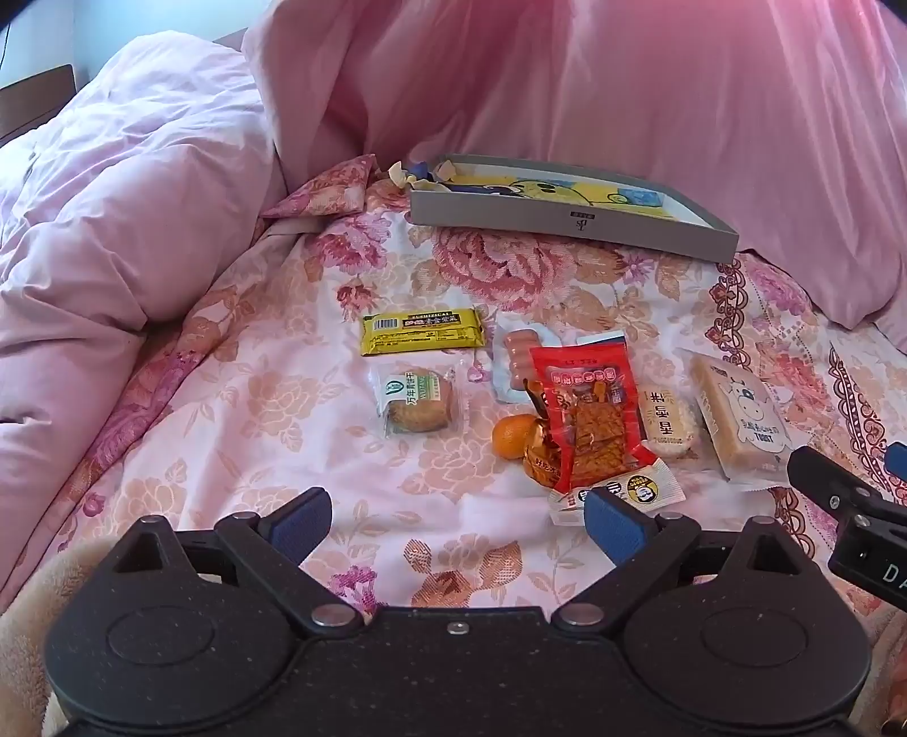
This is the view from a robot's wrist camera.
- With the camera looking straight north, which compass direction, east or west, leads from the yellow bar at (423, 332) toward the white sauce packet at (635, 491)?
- East.
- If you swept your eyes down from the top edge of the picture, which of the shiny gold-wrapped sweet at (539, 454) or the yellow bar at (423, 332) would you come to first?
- The yellow bar.
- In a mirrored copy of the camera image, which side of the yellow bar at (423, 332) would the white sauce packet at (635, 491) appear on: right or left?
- Left.
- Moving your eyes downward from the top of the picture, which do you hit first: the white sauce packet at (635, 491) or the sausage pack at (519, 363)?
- The sausage pack.
